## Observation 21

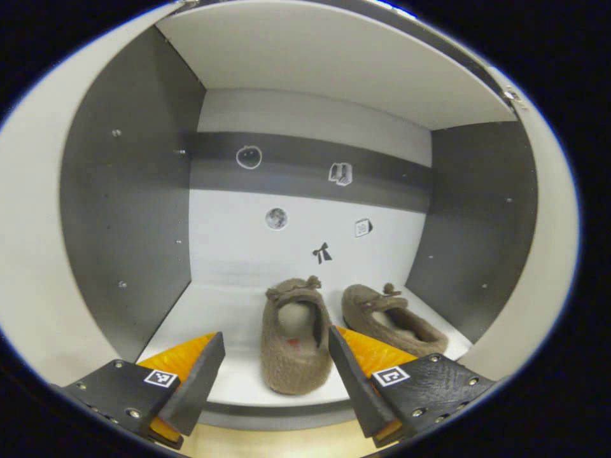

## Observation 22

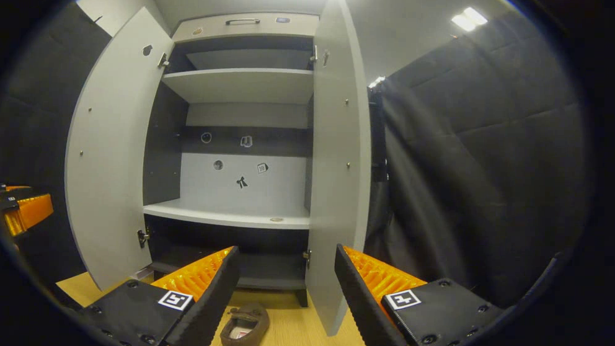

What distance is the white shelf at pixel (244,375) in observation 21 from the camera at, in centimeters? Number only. 16.6
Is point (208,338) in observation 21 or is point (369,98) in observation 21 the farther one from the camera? point (369,98) in observation 21
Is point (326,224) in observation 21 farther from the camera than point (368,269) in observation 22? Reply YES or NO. YES
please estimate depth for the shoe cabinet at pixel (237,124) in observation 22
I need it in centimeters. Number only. 76.4
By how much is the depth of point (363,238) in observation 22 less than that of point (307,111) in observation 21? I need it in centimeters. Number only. 13.9
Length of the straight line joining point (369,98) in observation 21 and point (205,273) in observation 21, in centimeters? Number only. 54.0
